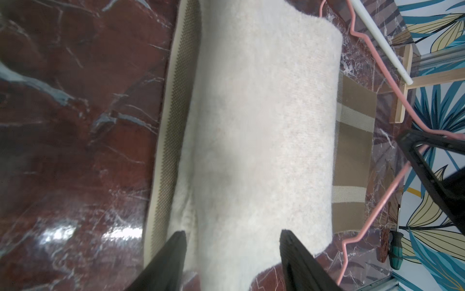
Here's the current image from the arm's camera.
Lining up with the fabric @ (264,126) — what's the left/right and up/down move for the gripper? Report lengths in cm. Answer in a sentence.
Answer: Move the gripper 3 cm to the right and 3 cm up.
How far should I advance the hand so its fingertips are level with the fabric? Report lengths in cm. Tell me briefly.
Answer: Roughly 9 cm ahead of the tips.
